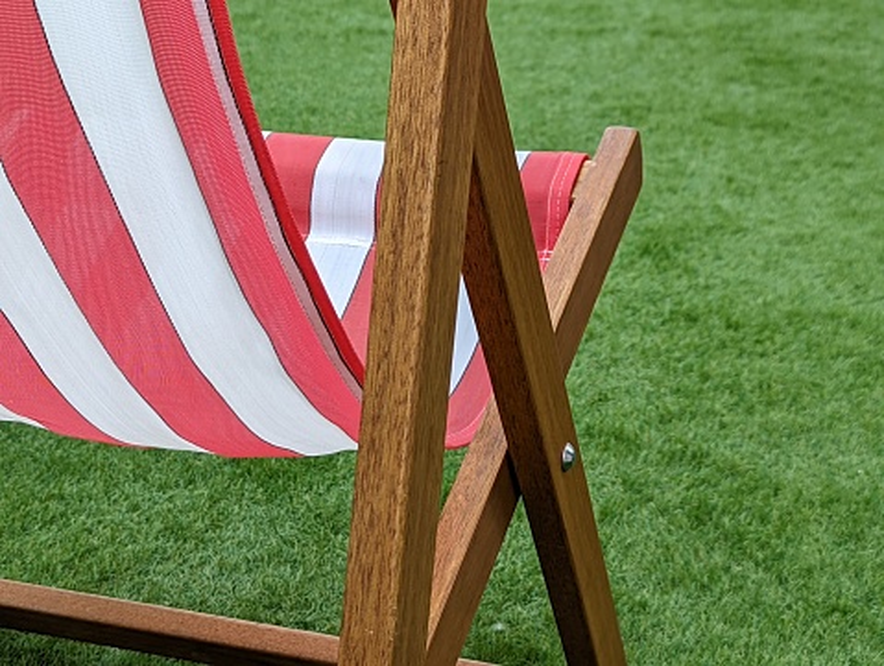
If you measured straight from pixel column 45, row 78 to pixel column 152, row 2 with a ruler, what would you get?
A: 0.24 metres
B: 0.06 metres
C: 0.47 metres
D: 0.12 metres
D: 0.12 metres

Find the distance between the diagonal wooden brace seen at column 489, row 449 and the camera.
A: 7.25 metres
B: 1.76 metres
C: 3.57 metres
B: 1.76 metres

distance camera pixel column 152, row 2
A: 0.72 metres
B: 1.50 metres
C: 0.34 metres
B: 1.50 metres

Between pixel column 45, row 78 and pixel column 61, row 412, how much farther out is the latter?
A: 0.48 metres
B: 0.17 metres
C: 0.29 metres
D: 0.80 metres
C: 0.29 metres

Guess how far pixel column 418, row 521 is from the lens.
A: 2.55 metres
B: 0.85 metres
C: 1.47 metres
C: 1.47 metres

